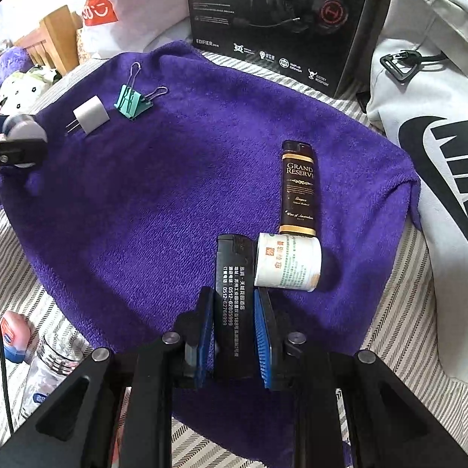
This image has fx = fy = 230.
Please estimate how far the brown lighter seen at (299,191) lies from the small white jar seen at (287,262). In mm, please.
56
Edge to edge, how wide is the small white jar? In mm, please.
32
distance from camera to the small white jar? In mm, please.
107
what depth is the black lighter seen at (234,281) at
In mm, please.
119
